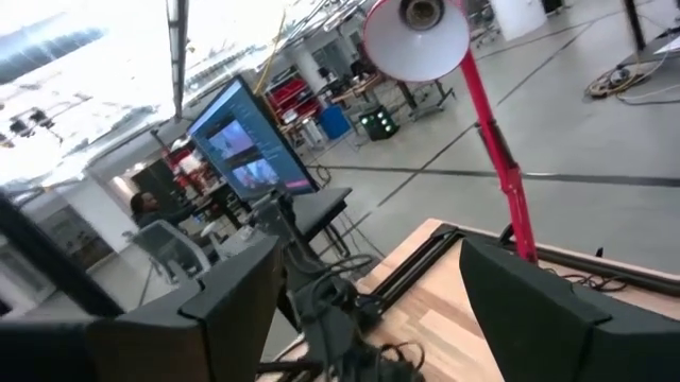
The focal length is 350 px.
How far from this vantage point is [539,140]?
2990 mm

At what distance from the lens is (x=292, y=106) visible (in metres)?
5.859

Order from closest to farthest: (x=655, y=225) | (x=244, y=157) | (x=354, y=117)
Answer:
(x=244, y=157) < (x=655, y=225) < (x=354, y=117)

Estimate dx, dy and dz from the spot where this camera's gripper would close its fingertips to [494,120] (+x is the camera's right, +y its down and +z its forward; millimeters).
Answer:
(217, -126, 400)

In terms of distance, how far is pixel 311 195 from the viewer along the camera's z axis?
5.080 ft

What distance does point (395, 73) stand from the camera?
0.436 metres

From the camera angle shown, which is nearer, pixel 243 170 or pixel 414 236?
pixel 414 236

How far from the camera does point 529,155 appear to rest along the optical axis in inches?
113.23

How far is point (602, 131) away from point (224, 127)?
9.156 ft

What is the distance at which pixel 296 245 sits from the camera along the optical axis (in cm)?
59.1

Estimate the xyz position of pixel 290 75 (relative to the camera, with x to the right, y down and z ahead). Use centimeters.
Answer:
(-83.7, -194.4, 570.3)

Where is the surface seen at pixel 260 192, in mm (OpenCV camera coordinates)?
(-336, -1, 1445)

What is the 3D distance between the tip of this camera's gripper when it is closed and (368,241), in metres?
3.054

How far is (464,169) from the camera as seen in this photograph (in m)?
3.310

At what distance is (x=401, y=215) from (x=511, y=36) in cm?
430.9

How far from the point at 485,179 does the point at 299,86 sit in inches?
150.18

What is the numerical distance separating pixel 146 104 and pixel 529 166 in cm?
484.3

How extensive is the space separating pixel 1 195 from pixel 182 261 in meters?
2.794

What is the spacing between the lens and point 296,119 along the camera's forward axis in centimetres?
594.2

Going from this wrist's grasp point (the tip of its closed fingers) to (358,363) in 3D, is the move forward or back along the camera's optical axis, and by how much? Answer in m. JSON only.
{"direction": "forward", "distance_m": 0.339}

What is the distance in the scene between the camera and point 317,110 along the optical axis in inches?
234.58

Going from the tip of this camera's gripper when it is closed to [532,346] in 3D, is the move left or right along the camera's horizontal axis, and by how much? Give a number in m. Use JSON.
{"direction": "right", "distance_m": 0.030}

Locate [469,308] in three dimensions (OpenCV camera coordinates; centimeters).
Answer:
(27.8, 25.1, 74.6)

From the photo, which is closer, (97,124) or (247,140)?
(247,140)

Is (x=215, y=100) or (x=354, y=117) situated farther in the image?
(x=354, y=117)

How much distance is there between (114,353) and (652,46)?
4513 mm

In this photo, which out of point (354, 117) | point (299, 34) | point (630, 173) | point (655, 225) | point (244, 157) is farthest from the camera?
point (354, 117)
